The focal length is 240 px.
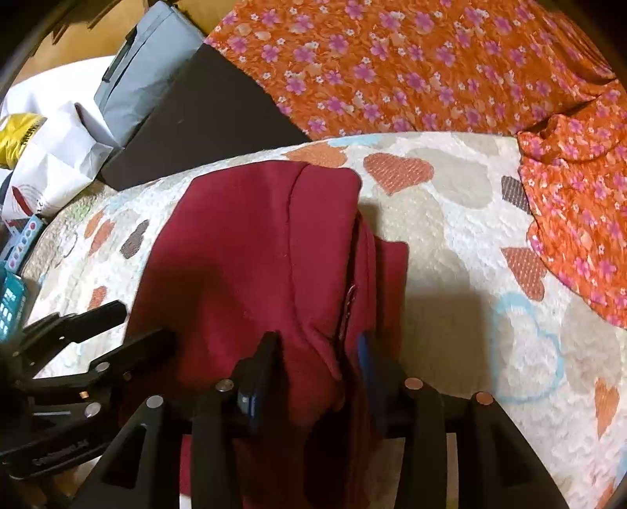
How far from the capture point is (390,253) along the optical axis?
0.584 feet

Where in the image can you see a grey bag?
(145, 74)

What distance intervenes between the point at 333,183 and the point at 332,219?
0.03 m

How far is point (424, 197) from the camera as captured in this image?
225mm

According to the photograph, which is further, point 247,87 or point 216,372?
point 247,87

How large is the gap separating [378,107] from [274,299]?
14.31 inches

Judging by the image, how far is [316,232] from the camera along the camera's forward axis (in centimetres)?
14.3

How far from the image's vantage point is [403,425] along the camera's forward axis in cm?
6.3

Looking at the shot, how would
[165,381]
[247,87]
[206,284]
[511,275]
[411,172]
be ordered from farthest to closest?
[247,87]
[411,172]
[511,275]
[206,284]
[165,381]

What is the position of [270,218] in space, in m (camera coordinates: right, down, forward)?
(-0.030, -0.040, 0.157)

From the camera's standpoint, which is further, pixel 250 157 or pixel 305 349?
pixel 250 157

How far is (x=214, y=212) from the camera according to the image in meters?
0.17

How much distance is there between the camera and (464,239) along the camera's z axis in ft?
0.63

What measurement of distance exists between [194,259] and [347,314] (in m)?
0.11

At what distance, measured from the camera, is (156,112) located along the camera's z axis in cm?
34.0

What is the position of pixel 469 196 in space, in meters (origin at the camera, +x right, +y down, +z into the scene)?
(0.169, -0.089, 0.216)

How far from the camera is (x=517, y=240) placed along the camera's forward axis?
0.18 m

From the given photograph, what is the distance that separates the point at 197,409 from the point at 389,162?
0.31 meters
